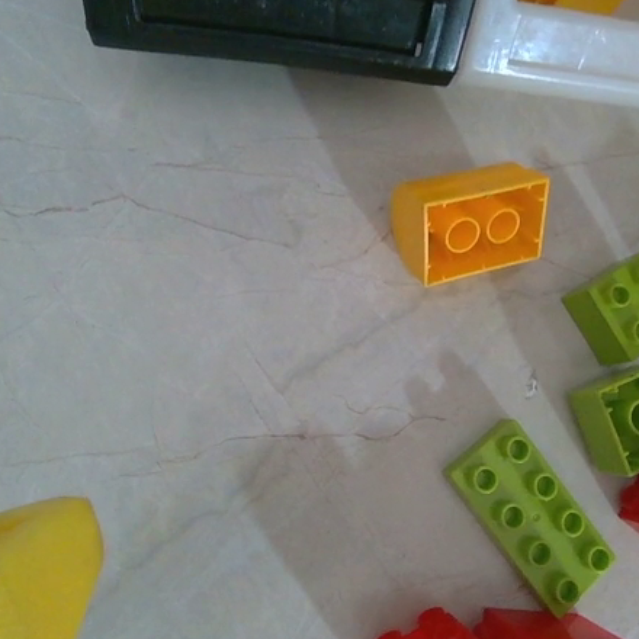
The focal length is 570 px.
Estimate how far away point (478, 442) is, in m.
0.21
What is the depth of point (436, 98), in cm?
23.1
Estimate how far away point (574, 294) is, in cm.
22.0
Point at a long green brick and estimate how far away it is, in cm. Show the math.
Pixel: (501, 477)
Opposite edges: (476, 442), (586, 591)
Span in pixels = sqrt((586 - 476)^2 + (591 - 442)^2) = 185 px
Real span ≈ 6.4 cm
Distance from the camera = focal length * real span / span in pixels = 570 * 6.4 / 185 = 19.7 cm
